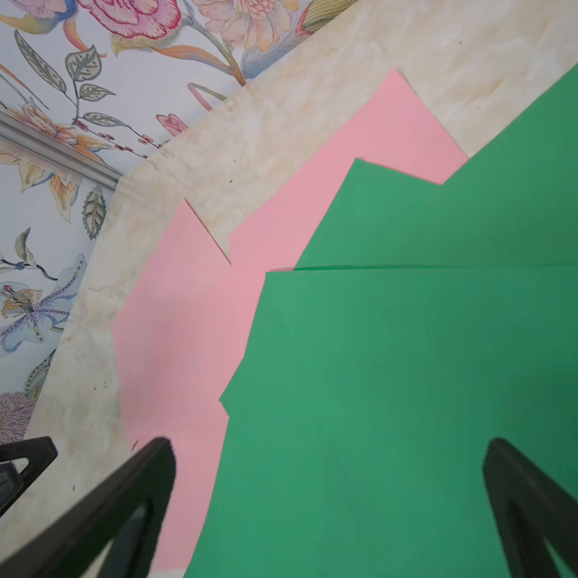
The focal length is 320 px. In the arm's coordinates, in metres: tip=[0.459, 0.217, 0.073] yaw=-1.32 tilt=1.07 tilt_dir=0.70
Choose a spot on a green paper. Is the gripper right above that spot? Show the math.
Green paper: pixel (395, 366)
Spot straight below the gripper: (419, 457)
Error right in the picture ≈ -0.007 m
Error up in the picture ≈ 0.037 m
Picture right, in the arm's axes = (cos(yaw), sin(yaw)) = (cos(-1.32), sin(-1.32)) = (0.248, -0.969)
Picture up, in the arm's axes = (-sin(yaw), cos(yaw)) = (0.969, 0.248)
Move = error right · picture right + error up · picture up = -0.007 · (0.248, -0.969) + 0.037 · (0.969, 0.248) = (0.034, 0.016) m
Target = tip + move = (0.459, 0.217) + (0.034, 0.016) = (0.493, 0.233) m
Length of the move = √(0.034² + 0.016²) = 0.038 m
Lined up (within 0.02 m)? 0.038 ≥ 0.02, so no
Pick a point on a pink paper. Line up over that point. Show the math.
Pink paper: pixel (180, 330)
Spot straight below the gripper: (419, 457)
Error right in the picture ≈ -0.225 m
Error up in the picture ≈ 0.095 m
Picture right, in the arm's axes = (cos(yaw), sin(yaw)) = (cos(-1.32), sin(-1.32)) = (0.248, -0.969)
Picture up, in the arm's axes = (-sin(yaw), cos(yaw)) = (0.969, 0.248)
Move = error right · picture right + error up · picture up = -0.225 · (0.248, -0.969) + 0.095 · (0.969, 0.248) = (0.036, 0.242) m
Target = tip + move = (0.459, 0.217) + (0.036, 0.242) = (0.495, 0.459) m
Length of the move = √(0.036² + 0.242²) = 0.245 m
Already lined up (within 0.02 m)? 0.245 ≥ 0.02, so no
